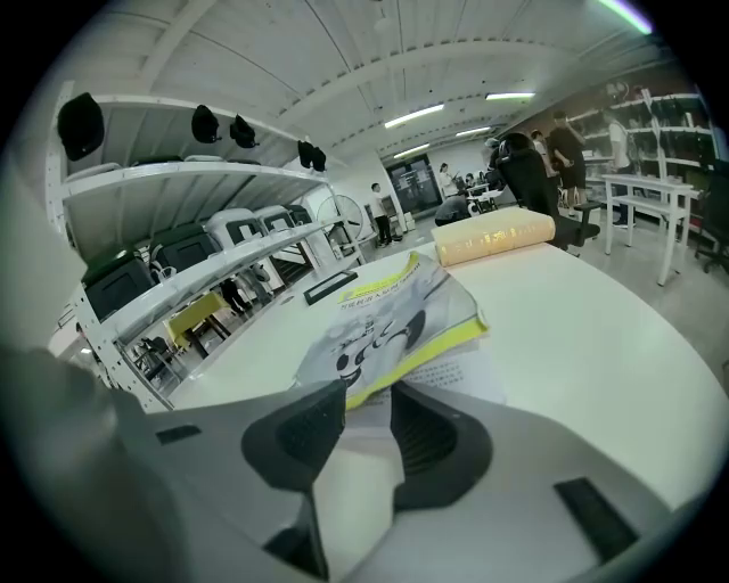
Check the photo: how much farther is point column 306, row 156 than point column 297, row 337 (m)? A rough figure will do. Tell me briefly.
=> About 0.93 metres further away.
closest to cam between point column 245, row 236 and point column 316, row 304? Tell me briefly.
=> That would be point column 316, row 304.
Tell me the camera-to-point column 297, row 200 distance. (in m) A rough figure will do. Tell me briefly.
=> It's about 1.74 metres away.
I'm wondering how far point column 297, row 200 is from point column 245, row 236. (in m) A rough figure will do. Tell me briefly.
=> 1.21 metres
